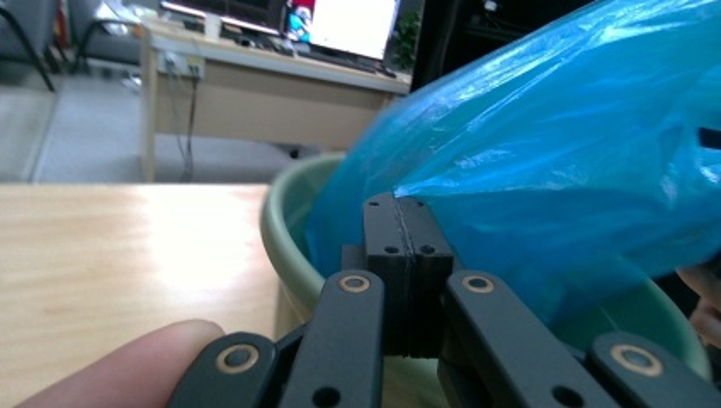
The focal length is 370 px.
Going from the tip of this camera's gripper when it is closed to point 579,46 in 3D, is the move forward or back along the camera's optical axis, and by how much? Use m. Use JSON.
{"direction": "forward", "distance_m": 0.029}

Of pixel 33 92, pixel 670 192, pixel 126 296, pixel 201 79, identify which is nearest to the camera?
pixel 670 192

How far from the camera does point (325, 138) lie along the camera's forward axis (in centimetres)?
200.4

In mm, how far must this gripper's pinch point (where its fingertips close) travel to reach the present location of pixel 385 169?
45

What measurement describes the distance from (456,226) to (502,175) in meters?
0.02

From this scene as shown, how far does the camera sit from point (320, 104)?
1.88 meters

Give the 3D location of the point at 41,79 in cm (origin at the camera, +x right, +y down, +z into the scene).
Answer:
(-234.8, -92.3, 269.9)

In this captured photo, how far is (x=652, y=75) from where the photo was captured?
12.6 centimetres

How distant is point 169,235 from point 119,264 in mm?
71

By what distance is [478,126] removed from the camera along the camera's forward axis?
140 mm

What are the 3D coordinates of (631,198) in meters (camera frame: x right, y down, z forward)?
(0.085, -0.002, 0.115)

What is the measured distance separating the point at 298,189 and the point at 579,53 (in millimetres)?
148

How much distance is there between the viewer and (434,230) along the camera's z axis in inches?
3.56

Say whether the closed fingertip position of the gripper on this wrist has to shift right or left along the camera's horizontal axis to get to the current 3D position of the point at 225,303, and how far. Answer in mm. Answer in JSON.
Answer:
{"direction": "left", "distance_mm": 148}

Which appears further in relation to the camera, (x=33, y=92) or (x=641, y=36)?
(x=33, y=92)

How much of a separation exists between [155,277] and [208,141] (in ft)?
7.65

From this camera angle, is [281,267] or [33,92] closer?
[281,267]

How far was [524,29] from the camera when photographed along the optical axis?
1336mm

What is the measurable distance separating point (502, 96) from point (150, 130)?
1711mm

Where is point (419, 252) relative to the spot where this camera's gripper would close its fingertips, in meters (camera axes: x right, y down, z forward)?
(0.003, 0.003, -0.033)

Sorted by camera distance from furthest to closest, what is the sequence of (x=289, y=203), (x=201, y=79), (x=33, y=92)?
(x=33, y=92), (x=201, y=79), (x=289, y=203)

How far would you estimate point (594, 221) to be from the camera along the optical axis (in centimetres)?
12.0

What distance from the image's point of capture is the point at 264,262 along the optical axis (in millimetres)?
453

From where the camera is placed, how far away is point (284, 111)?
1799 millimetres

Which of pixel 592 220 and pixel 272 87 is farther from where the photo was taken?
pixel 272 87

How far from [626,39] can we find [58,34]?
4.50 m

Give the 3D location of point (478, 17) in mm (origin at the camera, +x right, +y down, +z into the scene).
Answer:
(468, -738, 1452)
